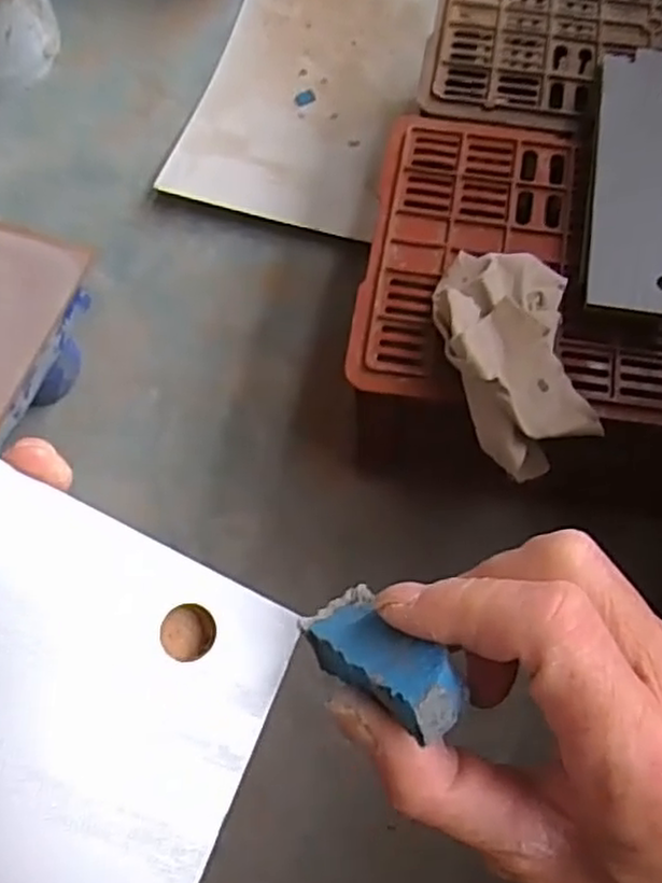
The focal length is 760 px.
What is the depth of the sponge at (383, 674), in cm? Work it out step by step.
Opposite edges: (305, 617), (451, 730)
Real size: about 4.9 cm
Size in the image = sqrt((451 - 305)^2 + (730 - 617)^2) = 185 px
Depth = focal length * real size / size in the image = 760 * 4.9 / 185 = 20.1 cm
